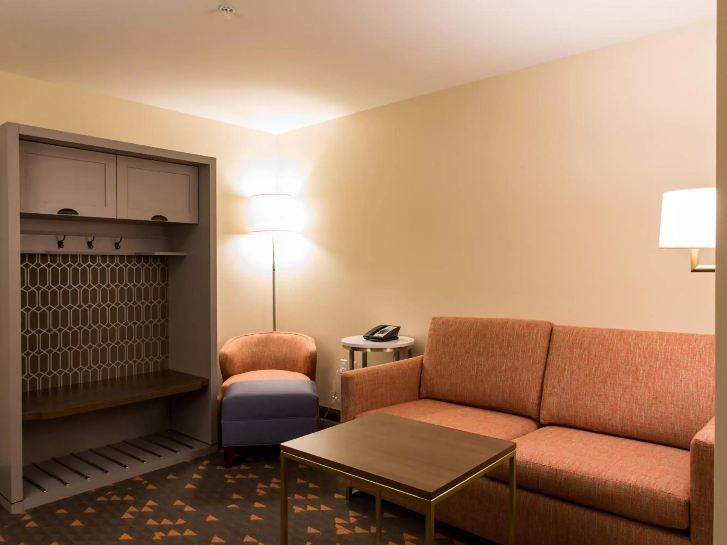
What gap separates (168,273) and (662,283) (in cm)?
329

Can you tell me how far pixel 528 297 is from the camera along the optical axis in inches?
131

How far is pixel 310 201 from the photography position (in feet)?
15.1

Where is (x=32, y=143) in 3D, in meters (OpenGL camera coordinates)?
(-1.87, 0.73, -3.07)

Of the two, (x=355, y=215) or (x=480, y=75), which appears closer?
(x=480, y=75)

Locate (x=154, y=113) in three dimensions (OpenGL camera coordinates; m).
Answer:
(-1.57, 1.19, -4.07)

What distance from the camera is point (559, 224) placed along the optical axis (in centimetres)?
321

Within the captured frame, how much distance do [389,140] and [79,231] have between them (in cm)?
224

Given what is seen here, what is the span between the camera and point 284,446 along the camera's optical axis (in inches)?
83.0

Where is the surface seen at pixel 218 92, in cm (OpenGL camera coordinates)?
(-100, 123, -374)

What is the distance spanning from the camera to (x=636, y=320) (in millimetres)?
2925

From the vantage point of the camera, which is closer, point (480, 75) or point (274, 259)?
point (480, 75)

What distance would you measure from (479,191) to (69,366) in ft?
9.67

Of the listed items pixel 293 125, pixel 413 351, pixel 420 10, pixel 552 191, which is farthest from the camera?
pixel 293 125

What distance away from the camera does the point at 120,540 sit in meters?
2.56

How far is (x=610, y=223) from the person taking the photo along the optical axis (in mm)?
3014

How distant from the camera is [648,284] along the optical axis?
2.88 metres

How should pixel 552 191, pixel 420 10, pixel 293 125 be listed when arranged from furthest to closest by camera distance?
pixel 293 125 → pixel 552 191 → pixel 420 10

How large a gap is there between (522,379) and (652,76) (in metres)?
1.73

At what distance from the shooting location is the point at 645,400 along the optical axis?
101 inches

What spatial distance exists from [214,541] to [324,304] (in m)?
2.22

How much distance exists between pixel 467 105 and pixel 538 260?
1.14m

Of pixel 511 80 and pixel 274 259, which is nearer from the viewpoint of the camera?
pixel 511 80
